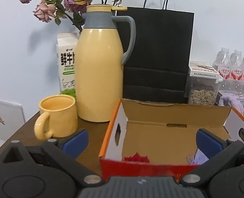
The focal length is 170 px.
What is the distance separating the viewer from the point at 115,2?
15.22 inches

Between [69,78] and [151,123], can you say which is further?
[69,78]

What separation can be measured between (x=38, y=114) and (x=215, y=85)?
582 millimetres

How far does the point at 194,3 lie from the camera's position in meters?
0.524

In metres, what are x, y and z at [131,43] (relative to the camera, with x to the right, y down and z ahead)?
(0.023, -0.135, 0.401)

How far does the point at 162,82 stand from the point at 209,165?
0.503 metres

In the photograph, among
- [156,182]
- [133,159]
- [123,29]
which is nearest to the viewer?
[156,182]

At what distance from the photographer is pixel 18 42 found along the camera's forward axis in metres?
0.713

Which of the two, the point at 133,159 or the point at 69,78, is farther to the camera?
the point at 69,78

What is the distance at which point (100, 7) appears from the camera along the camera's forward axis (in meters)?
0.377

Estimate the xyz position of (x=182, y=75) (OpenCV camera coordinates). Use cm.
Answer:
(19.6, -7.7, 52.6)

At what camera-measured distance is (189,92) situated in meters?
0.552

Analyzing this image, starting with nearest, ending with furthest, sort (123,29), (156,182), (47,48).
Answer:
(156,182), (123,29), (47,48)

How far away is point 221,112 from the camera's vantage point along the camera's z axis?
425 millimetres

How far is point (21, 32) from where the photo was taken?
691 mm

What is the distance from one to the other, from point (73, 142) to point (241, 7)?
2.435 ft

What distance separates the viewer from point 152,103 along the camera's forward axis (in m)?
0.444

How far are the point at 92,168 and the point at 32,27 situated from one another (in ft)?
2.278

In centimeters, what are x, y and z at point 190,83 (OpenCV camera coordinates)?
(23.1, -5.0, 54.1)

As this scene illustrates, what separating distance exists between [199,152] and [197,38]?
444 millimetres

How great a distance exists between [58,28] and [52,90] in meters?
0.295

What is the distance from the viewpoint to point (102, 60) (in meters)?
0.409

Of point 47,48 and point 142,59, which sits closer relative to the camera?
point 142,59
